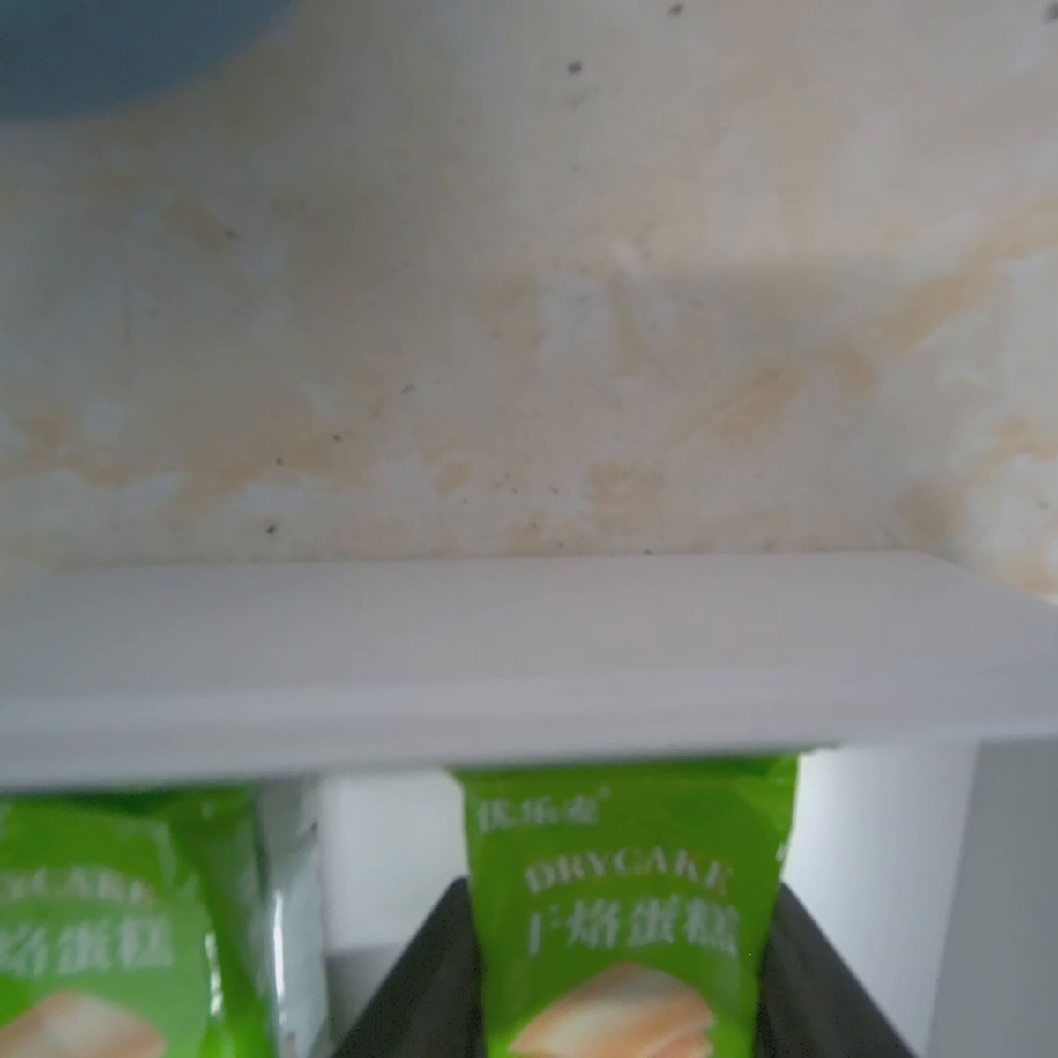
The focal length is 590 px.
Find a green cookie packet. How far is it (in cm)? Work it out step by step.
Position in the image: (623, 861)
Edges: (475, 920), (773, 907)
Apparent size = √((773 − 475)² + (920 − 907)²) = 298 px
True size ≈ 3.7 cm
Depth = focal length × true size ÷ apparent size = 590 × 3.7 ÷ 298 = 7.3 cm
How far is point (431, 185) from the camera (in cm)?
8.5
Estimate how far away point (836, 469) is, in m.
0.100
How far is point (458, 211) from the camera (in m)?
0.086
